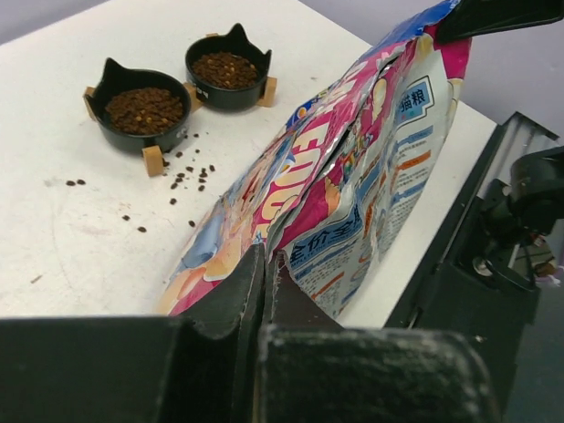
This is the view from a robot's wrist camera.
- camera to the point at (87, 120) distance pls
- 50.8 cm from the camera.
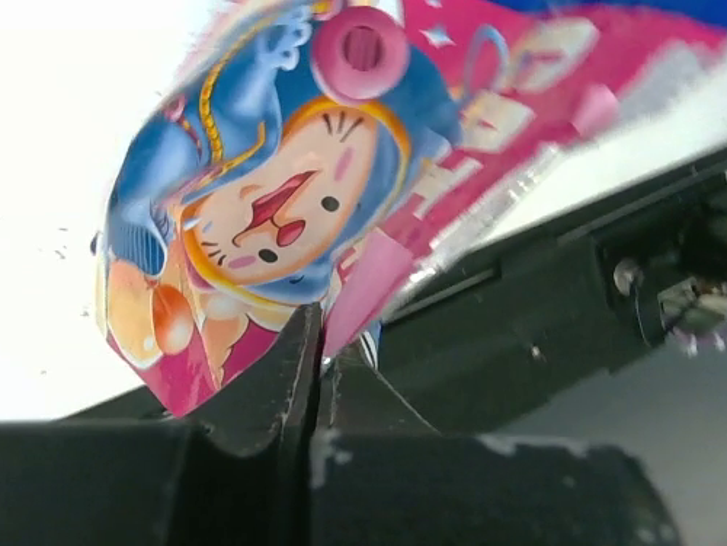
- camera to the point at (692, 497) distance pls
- 62.0 cm from the camera.
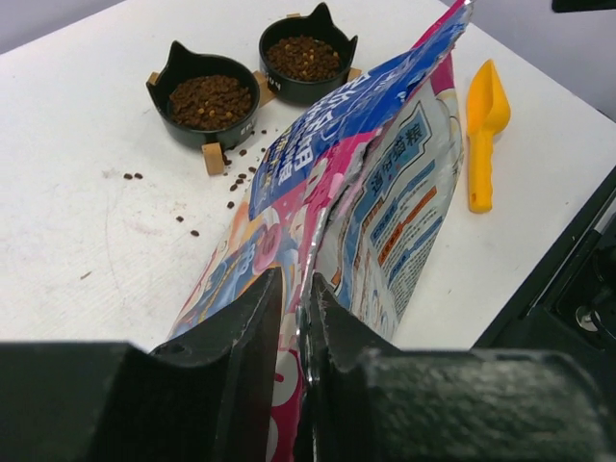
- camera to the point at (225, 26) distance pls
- 58.1 cm from the camera.
